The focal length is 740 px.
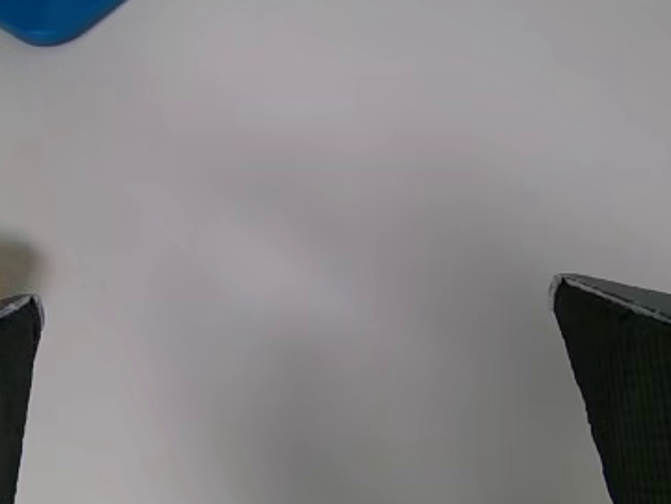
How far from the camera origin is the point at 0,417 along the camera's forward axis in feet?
0.258

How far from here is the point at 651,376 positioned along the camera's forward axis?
0.085 metres

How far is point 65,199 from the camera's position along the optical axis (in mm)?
215

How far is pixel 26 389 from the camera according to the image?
8.9cm

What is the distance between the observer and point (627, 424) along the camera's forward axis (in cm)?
8.9

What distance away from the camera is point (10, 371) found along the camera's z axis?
0.271 ft

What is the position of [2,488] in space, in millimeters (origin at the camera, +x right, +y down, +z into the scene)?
(-38, 27, 78)

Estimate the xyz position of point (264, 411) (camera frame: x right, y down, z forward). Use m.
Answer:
(-0.018, 0.040, 0.180)

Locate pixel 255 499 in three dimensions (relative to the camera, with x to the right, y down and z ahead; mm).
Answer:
(-18, 57, 167)

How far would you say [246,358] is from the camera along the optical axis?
0.189m

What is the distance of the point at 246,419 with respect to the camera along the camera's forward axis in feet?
0.587

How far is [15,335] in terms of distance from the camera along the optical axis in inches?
3.36

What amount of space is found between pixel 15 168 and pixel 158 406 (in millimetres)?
97
